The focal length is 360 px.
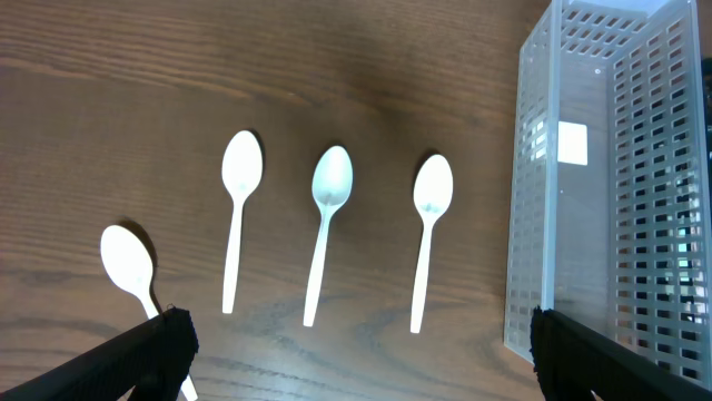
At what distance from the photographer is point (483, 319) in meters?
0.339

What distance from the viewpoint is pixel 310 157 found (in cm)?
35.8

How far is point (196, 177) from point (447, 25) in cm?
31.1

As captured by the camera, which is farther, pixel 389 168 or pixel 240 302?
pixel 389 168

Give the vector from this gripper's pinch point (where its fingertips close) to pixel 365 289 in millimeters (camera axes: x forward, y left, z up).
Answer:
(242, -7, -48)

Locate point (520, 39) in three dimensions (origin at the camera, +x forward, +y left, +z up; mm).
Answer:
(400, -180, 180)

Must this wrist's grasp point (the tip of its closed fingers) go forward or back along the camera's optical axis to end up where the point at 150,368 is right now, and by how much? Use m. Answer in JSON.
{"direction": "back", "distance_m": 0.017}

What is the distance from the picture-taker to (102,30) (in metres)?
0.370

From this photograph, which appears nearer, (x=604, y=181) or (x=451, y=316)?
(x=451, y=316)

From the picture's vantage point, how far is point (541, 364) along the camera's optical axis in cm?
9.0

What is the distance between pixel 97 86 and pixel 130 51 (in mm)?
48

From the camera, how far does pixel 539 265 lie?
11.23 inches

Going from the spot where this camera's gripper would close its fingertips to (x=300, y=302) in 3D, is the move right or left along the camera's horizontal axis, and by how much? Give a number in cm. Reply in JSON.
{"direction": "left", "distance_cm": 5.2}

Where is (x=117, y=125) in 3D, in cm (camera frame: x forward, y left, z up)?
(35.2, 23.7, 7.4)

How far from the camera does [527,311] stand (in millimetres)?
300

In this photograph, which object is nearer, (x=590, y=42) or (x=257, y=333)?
(x=257, y=333)

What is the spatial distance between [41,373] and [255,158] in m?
0.258

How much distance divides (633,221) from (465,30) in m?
0.257

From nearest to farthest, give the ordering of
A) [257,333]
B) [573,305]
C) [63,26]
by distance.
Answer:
[257,333] < [573,305] < [63,26]

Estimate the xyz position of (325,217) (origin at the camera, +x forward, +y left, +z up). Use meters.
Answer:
(0.342, 0.031, -0.016)

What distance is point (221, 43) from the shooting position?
1.232ft

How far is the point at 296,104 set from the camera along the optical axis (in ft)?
1.207

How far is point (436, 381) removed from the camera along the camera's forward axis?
32.6 centimetres

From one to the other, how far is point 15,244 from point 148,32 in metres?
0.239

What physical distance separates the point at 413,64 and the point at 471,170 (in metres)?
0.130

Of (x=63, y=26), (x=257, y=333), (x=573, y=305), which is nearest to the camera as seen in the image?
(x=257, y=333)

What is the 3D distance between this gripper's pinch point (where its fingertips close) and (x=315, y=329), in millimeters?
250
